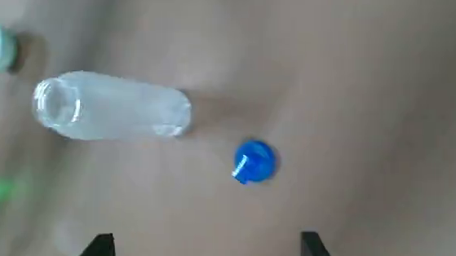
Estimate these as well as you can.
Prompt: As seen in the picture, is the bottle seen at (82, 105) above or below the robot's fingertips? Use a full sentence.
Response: In the picture, the bottle seen at (82, 105) is above the robot's fingertips.

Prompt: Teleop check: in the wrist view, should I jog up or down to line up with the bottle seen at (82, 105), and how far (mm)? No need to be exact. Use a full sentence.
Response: Measured in the wrist cam image, the bottle seen at (82, 105)'s vertical distance from the end effector's aim line is 51 mm up.

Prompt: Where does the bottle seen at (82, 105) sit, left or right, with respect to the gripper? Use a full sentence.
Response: For alignment with the bottle seen at (82, 105), the direction of travel is left.

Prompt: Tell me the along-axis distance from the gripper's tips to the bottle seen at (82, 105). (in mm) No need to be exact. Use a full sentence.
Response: The along-axis distance from the fingertips to the bottle seen at (82, 105) works out to 220 mm.

